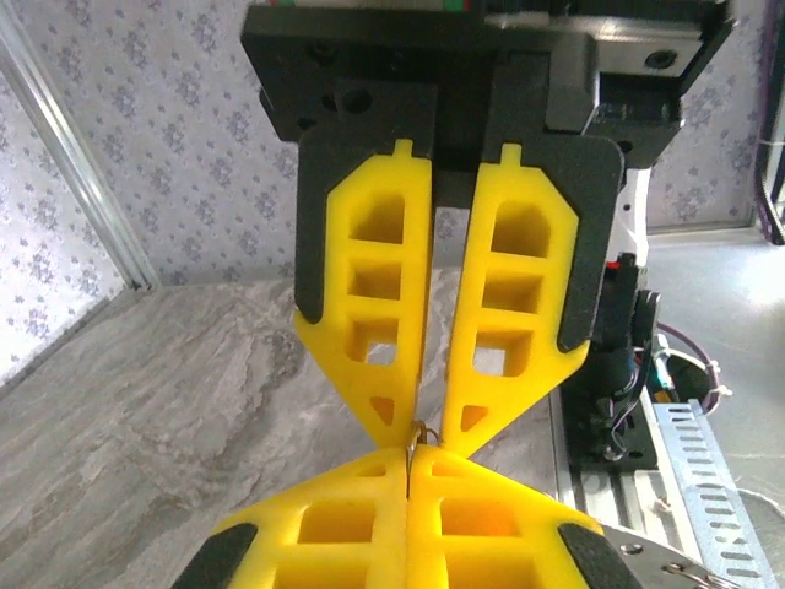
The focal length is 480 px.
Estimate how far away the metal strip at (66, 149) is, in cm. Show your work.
Physical size ≈ 5.6 cm
Endpoints: (52, 157), (83, 140)
Apparent size = sqrt((83 - 52)^2 + (157 - 140)^2) = 35 px
Distance = focal length * physical size / apparent size = 480 * 5.6 / 35 = 76.8 cm
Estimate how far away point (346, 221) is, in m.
0.094
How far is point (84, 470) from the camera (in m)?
0.502
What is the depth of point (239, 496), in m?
0.440
